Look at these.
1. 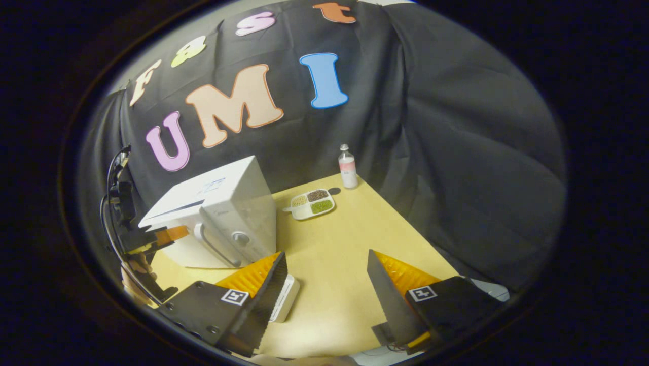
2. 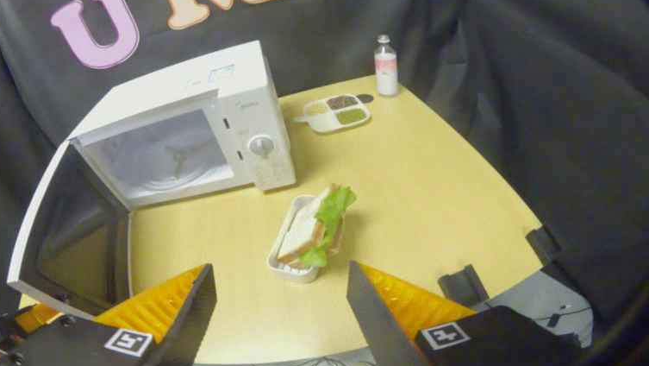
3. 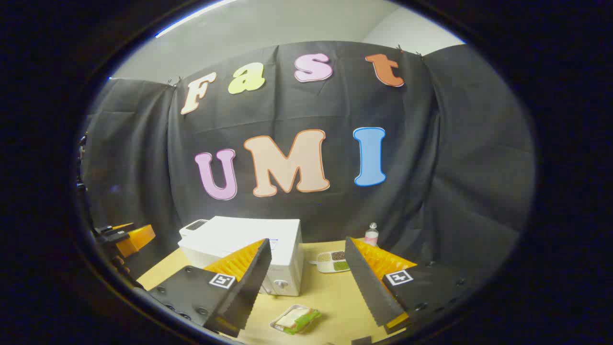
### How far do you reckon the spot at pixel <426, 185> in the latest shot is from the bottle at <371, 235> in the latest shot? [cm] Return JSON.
{"value_cm": 47.5}

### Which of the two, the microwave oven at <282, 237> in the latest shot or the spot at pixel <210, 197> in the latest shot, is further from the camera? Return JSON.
{"value": "spot at pixel <210, 197> in the latest shot"}

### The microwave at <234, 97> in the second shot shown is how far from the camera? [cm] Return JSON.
{"value_cm": 38.1}

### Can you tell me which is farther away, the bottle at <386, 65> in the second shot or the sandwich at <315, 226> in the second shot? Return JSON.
{"value": "bottle"}

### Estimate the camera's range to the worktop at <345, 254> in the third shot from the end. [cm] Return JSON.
{"value_cm": 38.1}

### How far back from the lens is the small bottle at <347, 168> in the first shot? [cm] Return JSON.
{"value_cm": 60.3}

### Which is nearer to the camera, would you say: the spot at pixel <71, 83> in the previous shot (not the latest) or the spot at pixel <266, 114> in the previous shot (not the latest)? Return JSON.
{"value": "spot at pixel <266, 114> in the previous shot (not the latest)"}

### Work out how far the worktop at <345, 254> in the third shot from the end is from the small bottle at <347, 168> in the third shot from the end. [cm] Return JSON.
{"value_cm": 35.5}

